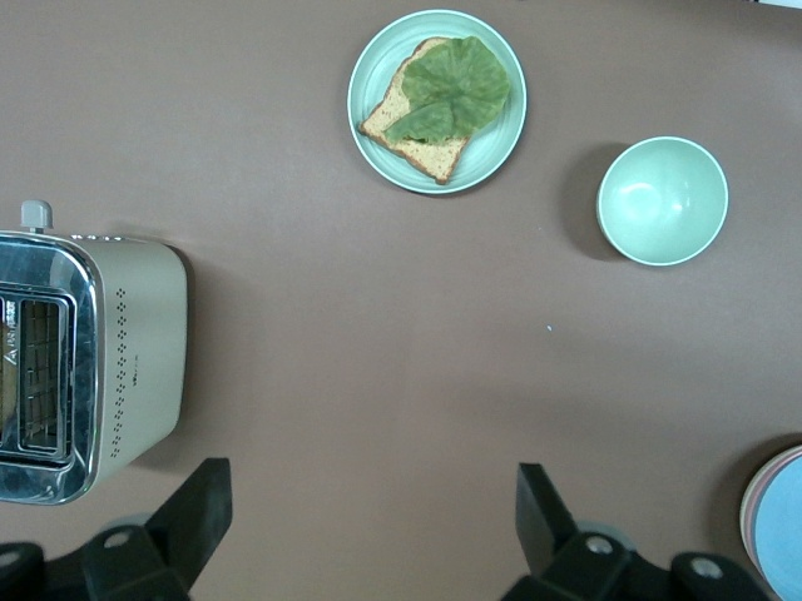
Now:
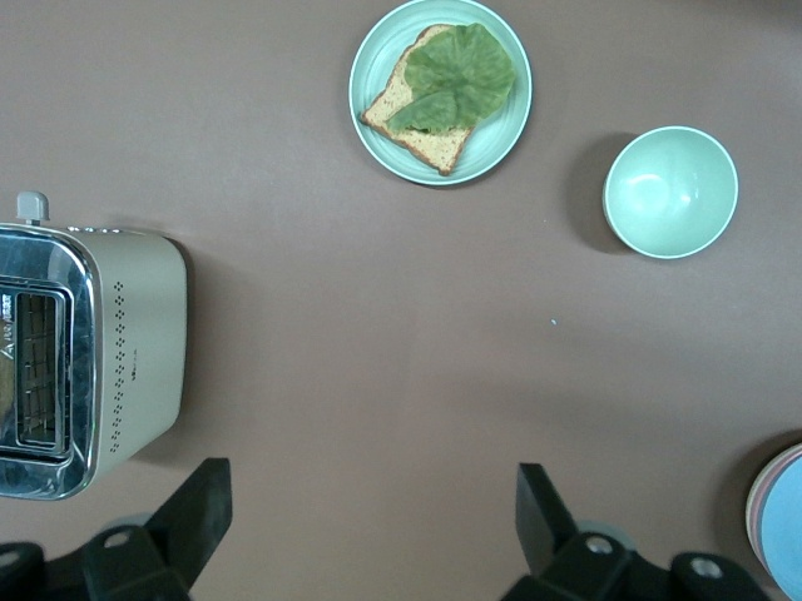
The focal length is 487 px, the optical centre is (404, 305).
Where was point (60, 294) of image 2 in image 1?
[63, 301]
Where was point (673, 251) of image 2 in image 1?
[665, 258]
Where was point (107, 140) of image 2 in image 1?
[109, 150]
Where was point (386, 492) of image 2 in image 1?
[384, 497]
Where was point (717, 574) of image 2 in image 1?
on the gripper
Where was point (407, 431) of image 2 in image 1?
[405, 436]
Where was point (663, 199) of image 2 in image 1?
[655, 208]
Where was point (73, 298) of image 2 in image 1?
[76, 305]
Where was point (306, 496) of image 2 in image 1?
[304, 501]
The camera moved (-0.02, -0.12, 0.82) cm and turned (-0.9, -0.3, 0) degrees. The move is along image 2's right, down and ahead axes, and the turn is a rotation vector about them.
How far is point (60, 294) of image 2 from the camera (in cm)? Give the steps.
Same point in image 1: (63, 301)
Lens distortion: small
Without the rotation = (63, 301) rotated by (0.9, 0.3, 0) degrees = (67, 293)
Parallax in x = 67 - 60 = 7 px, too small to triangulate
Depth by eye ≈ 41.6 cm
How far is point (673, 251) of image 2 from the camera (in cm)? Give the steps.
Same point in image 1: (665, 258)
Lens distortion: small
Without the rotation = (665, 258) rotated by (0.9, 0.3, 0) degrees = (669, 250)
Parallax in x = 669 - 673 = -4 px, too small to triangulate
Depth by eye ≈ 52.5 cm
